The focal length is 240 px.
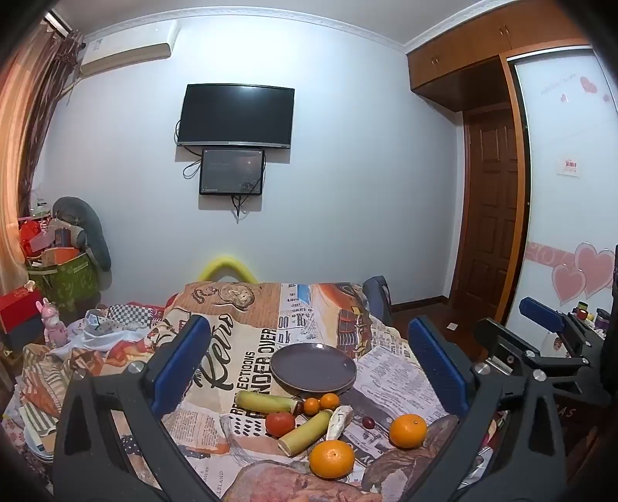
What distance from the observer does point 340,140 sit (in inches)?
62.07

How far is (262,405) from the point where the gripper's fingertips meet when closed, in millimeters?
334

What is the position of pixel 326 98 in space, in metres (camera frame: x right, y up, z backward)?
(0.120, 1.096, -1.477)

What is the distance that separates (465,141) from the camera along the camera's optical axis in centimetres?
182.0

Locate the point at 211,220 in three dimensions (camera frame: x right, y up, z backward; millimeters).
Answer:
(-630, 185, -1434)

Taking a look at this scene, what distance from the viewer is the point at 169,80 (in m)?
1.12

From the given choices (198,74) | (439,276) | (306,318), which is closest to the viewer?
(306,318)

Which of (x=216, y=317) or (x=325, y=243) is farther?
(x=325, y=243)

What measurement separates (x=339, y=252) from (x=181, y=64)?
6.091 feet

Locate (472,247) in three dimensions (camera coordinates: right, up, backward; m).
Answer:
(1.547, 0.011, -1.866)

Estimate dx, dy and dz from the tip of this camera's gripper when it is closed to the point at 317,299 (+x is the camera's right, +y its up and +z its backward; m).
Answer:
(0.028, -0.142, -0.684)

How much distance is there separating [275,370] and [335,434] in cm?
21.1

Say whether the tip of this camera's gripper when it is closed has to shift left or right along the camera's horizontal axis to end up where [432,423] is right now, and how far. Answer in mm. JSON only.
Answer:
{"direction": "right", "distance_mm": 234}

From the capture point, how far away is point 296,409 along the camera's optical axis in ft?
1.19

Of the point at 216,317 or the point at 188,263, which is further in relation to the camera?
the point at 188,263

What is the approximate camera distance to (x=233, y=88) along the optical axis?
1212 millimetres

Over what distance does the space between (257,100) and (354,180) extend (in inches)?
35.01

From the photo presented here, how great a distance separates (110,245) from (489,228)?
3032 mm

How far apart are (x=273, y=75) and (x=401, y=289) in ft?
6.74

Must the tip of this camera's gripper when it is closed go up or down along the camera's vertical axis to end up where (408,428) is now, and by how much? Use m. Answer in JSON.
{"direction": "down", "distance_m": 0.257}

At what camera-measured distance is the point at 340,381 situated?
0.45m

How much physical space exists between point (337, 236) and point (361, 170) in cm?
53.1

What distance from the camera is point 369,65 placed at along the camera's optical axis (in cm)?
149.5

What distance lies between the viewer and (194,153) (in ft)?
4.29

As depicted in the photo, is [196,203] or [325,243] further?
[325,243]

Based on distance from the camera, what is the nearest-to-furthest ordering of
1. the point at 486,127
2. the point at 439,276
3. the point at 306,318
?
the point at 306,318 → the point at 486,127 → the point at 439,276

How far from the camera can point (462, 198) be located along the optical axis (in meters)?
1.95
